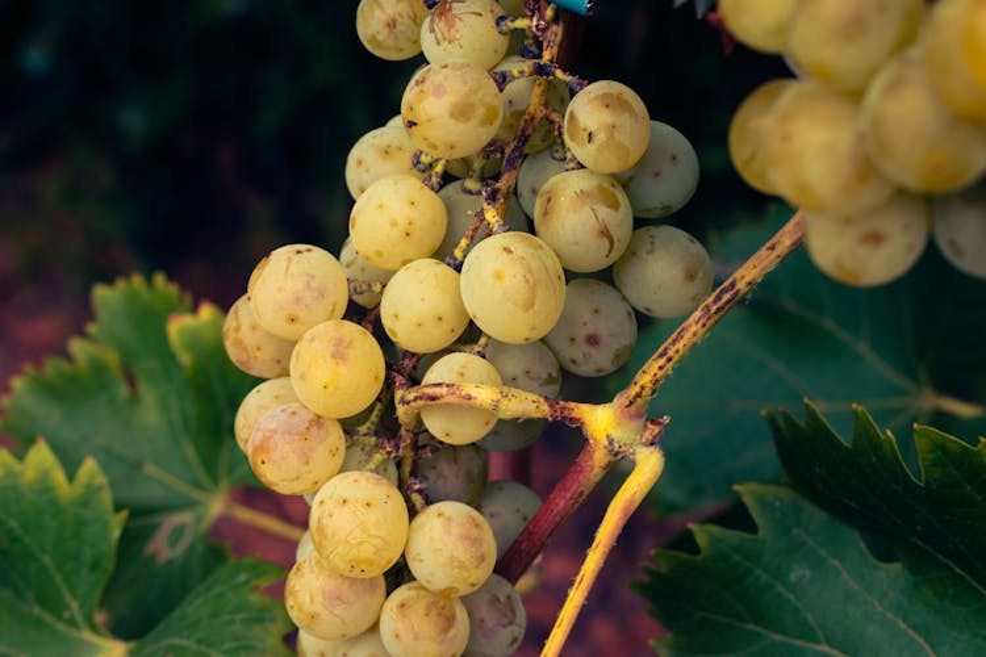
Please report the distance between the lens and the sunlit stem at column 710, row 316.
A) 45.9cm
B) 23.6cm
C) 12.2cm
B) 23.6cm
From the camera, how far is the pale green grape at column 821, row 151?
A) 12.8cm
B) 19.3cm
B) 19.3cm
Is the single grape at column 869, row 241 out past 30cm from the camera?
A) No
B) Yes
A) No
Please tell me the depth of the spot at column 777, row 157 as seen from the camera.
A) 19.6cm
B) 68.6cm
C) 36.7cm
A) 19.6cm
Quick one: the spot at column 748, row 134 or the spot at column 814, row 511, which is farther out from the camera?
A) the spot at column 814, row 511
B) the spot at column 748, row 134
A) the spot at column 814, row 511
How far from the camera would you say the spot at column 851, row 121 is?
A) 4.5cm
B) 19.3cm
C) 9.3cm
B) 19.3cm
What's the length of the vector from the single grape at column 869, row 241 to the spot at column 748, row 134?
A) 5.4cm
B) 8.5cm
C) 3.5cm
D) 2.2cm
D) 2.2cm
Roughly how far is the sunlit stem at column 710, row 316 from the pale green grape at column 821, row 151 in the actual scene?
A) 4.8cm
B) 21.6cm
C) 2.3cm
D) 10.2cm
A) 4.8cm
